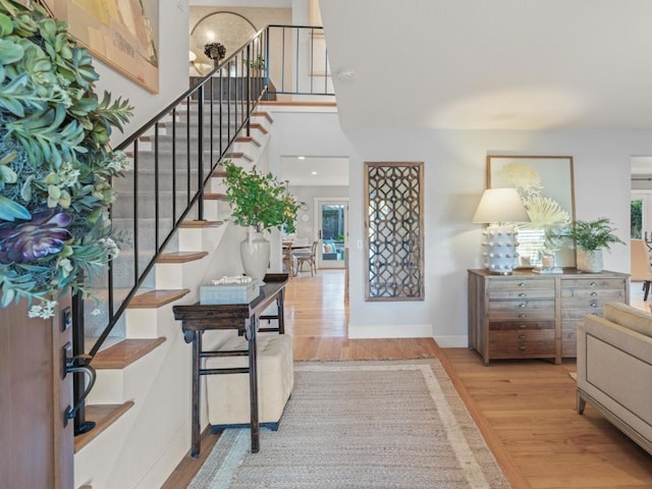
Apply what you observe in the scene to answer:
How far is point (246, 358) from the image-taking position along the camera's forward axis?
82.6 inches

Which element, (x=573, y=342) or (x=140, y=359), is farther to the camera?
(x=573, y=342)

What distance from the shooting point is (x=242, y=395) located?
2102 mm

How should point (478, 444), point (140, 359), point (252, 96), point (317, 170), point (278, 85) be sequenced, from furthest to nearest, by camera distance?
1. point (317, 170)
2. point (278, 85)
3. point (252, 96)
4. point (478, 444)
5. point (140, 359)

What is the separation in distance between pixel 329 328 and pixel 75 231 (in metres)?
3.89

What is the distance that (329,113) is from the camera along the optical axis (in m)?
3.91

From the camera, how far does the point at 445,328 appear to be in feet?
12.8

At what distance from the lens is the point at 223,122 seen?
10.9 ft

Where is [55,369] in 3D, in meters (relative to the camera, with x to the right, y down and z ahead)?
(-0.66, 0.30, 0.86)

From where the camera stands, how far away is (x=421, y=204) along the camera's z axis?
12.8 feet

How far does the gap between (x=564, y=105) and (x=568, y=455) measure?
2744 mm

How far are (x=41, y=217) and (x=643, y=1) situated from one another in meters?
2.48

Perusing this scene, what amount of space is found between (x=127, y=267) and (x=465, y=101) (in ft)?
9.34

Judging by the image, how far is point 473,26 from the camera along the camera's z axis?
1.86 meters

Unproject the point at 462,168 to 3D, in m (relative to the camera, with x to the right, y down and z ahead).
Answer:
(1.50, -0.84, 3.90)

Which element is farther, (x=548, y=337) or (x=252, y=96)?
(x=252, y=96)

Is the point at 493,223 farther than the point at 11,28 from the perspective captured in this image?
Yes

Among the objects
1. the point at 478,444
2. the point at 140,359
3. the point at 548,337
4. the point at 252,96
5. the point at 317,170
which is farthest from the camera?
the point at 317,170

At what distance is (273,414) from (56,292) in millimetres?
1673

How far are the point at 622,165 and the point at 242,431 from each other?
15.4 feet

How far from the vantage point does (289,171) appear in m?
7.84

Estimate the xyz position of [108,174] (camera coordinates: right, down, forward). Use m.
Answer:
(-0.51, -0.16, 0.83)

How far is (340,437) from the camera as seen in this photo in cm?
210
